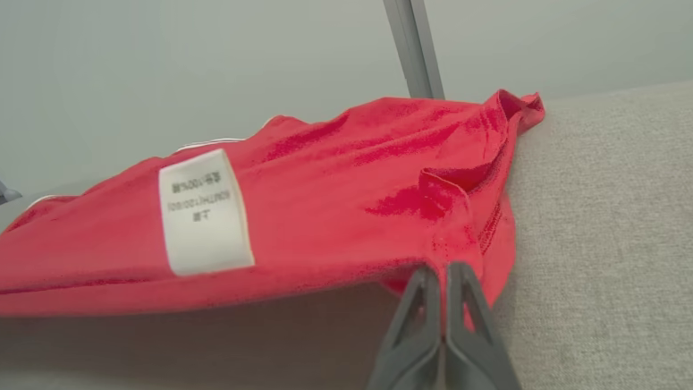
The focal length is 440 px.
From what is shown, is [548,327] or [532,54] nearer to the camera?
[548,327]

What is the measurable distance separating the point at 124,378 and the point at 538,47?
0.612m

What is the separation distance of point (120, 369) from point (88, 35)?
0.786 metres

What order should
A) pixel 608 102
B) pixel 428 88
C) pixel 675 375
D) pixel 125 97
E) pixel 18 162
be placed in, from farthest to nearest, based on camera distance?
1. pixel 18 162
2. pixel 125 97
3. pixel 428 88
4. pixel 608 102
5. pixel 675 375

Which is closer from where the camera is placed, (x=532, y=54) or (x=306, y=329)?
(x=306, y=329)

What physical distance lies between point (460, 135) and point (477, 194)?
0.236 ft

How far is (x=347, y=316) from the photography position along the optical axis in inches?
8.17

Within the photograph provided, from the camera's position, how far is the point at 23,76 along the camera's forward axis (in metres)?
0.960

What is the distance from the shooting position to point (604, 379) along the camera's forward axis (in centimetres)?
13.8

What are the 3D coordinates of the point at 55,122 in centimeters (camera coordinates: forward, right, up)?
(100.3, -56.9, 14.0)

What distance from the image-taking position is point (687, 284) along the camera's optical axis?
15.6 centimetres

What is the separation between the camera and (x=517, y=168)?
0.270m

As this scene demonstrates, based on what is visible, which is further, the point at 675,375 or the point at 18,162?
the point at 18,162

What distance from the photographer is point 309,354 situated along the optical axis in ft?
0.648

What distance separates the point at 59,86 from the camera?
94.7 cm

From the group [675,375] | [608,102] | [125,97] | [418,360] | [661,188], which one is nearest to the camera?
[418,360]

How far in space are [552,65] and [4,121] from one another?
1079mm

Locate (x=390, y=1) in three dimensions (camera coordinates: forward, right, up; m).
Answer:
(0.663, 0.063, 0.278)

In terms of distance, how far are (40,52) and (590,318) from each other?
103.2 cm

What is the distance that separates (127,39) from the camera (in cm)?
84.0

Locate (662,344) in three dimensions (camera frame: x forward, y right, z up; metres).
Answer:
(0.140, 0.115, -0.055)

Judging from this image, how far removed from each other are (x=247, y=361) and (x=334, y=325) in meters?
0.042

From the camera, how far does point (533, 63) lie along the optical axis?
24.45 inches
